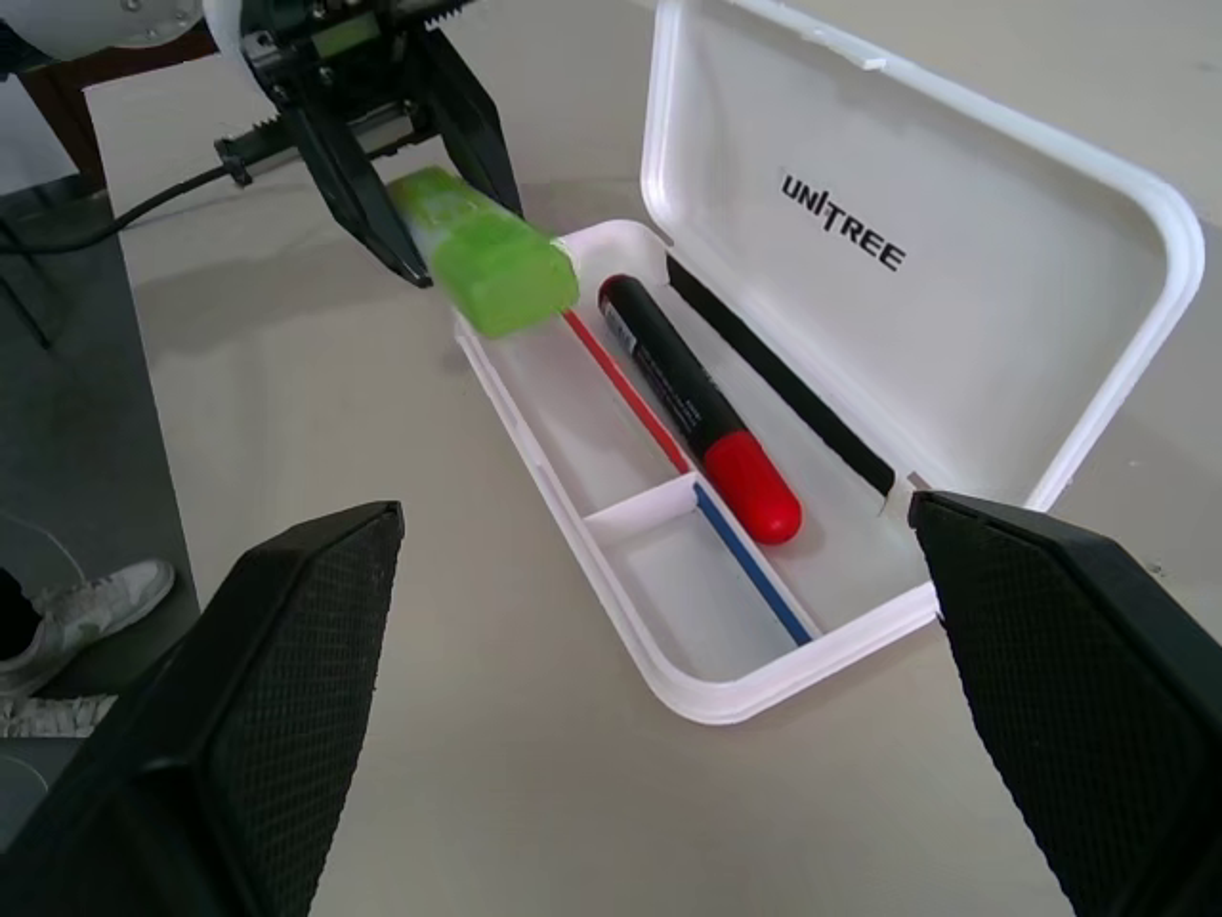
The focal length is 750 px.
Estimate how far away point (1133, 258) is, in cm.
14.4
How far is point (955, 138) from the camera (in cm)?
17.4
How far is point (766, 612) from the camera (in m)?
0.204
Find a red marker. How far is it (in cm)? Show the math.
Position in the image: (697, 407)
Endpoints: (676, 426), (720, 394)
Apparent size = sqrt((720 - 676)^2 + (426 - 394)^2) = 54 px
Real size: about 1.7 cm
Distance from the camera = focal length * real size / apparent size = 750 * 1.7 / 54 = 23.6 cm
